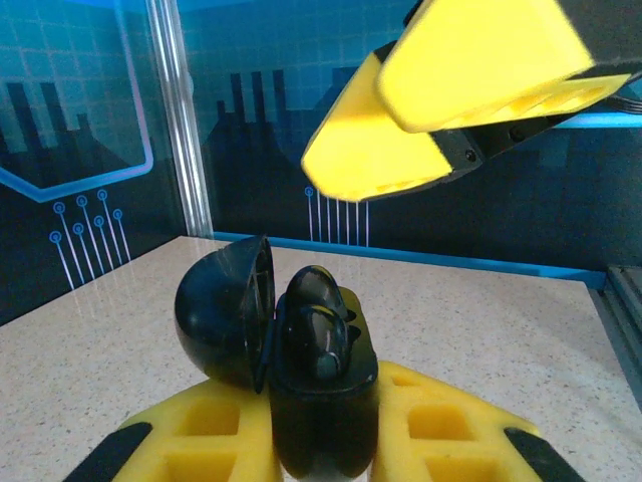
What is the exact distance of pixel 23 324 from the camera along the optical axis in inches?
19.88

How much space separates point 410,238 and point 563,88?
0.59 meters

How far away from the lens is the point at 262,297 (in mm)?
85

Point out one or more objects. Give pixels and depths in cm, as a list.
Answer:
- charging case (322, 402): 6.1 cm

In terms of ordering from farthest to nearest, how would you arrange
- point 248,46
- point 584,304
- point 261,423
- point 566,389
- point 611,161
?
point 248,46 → point 611,161 → point 584,304 → point 566,389 → point 261,423

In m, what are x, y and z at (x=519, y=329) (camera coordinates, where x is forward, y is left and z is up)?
(0.435, -0.222, -0.100)

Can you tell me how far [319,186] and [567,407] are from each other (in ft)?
1.08

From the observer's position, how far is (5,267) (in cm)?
50.9

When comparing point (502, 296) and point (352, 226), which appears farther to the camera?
point (352, 226)

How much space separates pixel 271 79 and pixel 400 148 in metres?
0.58

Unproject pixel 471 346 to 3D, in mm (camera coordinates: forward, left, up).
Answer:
(412, -160, -113)

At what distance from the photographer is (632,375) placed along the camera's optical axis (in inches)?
14.95

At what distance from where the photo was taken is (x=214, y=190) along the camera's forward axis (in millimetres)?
799

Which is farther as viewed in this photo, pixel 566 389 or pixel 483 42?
pixel 566 389

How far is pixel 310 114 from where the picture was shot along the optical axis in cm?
66.2

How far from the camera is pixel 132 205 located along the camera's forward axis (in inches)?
26.99

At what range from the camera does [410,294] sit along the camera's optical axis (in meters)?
0.52

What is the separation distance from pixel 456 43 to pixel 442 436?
0.07 meters
